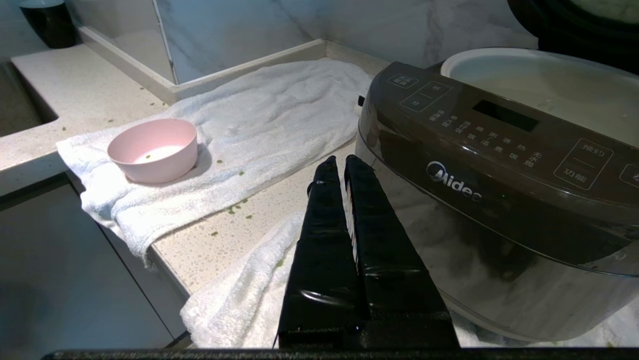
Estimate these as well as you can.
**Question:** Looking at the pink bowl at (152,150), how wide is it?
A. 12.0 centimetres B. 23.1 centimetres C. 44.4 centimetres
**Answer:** A

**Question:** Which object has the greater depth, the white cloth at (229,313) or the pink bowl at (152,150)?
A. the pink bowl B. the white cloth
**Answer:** A

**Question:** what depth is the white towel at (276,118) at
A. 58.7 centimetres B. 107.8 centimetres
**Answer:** A

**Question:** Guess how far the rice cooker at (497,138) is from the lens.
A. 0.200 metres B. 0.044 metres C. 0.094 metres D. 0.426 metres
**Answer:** A

